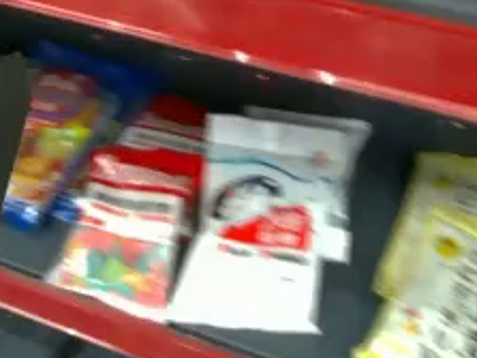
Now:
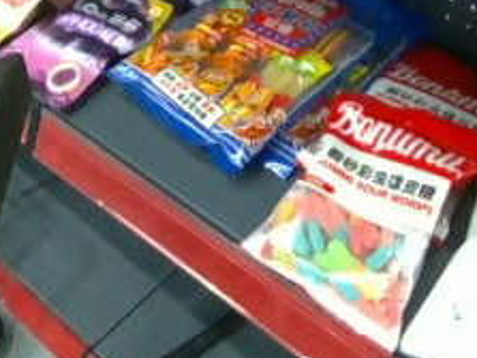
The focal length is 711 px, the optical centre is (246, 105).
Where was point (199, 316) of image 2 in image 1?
[47, 345]
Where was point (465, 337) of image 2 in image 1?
[208, 299]
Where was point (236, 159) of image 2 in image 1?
[29, 218]
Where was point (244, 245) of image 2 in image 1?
[46, 278]
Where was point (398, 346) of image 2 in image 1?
[167, 318]
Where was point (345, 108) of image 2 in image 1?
[98, 159]
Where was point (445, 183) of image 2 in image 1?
[176, 198]
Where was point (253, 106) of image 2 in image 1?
[36, 174]
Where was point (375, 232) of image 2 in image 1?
[138, 245]
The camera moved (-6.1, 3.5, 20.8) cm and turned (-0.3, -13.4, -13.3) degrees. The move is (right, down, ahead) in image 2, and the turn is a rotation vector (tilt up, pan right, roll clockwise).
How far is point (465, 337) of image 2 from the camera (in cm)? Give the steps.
Match in image 1: (208, 299)
Lens distortion: small
With the camera's turn undone = (208, 299) rotated by (0.3, 13.4, 13.3) degrees = (330, 302)
Disparity in x = 330 - 465 = -135 px
Pixels from centre = 330 - 246 = 84 px
Depth = (focal length * move right - pixels from centre * move ahead) / disparity = (711 * (-6.1) - 84 * 20.8) / (-135) = (-4337.1 - 1747.2) / (-135) = -6084.3 / (-135) = 45.1 cm
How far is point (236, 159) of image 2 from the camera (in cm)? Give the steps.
Match in image 1: (29, 218)
Lens distortion: small
With the camera's turn undone = (29, 218) rotated by (0.3, 13.4, 13.3) degrees = (182, 177)
Disparity in x = 182 - 236 = -54 px
Pixels from centre = 182 - 246 = -64 px
Depth = (focal length * move right - pixels from centre * move ahead) / disparity = (711 * (-6.1) - (-64) * 20.8) / (-54) = (-4337.1 - (-1331.2)) / (-54) = -3005.9 / (-54) = 55.7 cm
